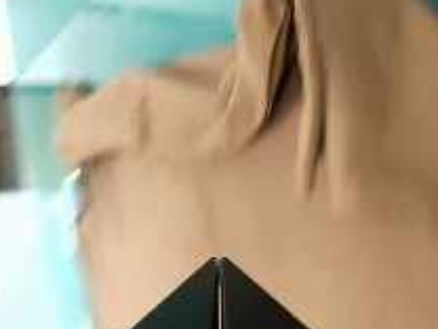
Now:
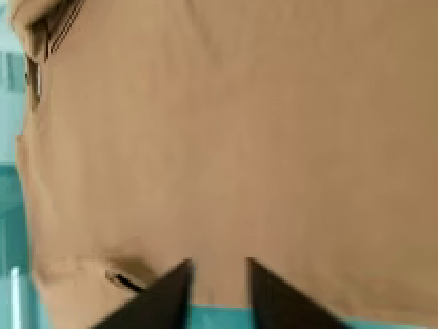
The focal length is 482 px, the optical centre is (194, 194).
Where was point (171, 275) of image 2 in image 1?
on the gripper
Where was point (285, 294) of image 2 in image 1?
on the gripper
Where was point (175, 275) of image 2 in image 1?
on the gripper
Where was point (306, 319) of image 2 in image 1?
on the gripper
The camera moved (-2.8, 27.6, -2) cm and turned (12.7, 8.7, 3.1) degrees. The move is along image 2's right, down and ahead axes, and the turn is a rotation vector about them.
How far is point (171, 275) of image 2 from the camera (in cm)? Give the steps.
In image 1: it moves with the camera, so can't triangulate
Depth ≈ 14.8 cm
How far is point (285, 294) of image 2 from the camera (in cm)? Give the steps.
In image 1: it moves with the camera, so can't triangulate
Depth ≈ 13.3 cm
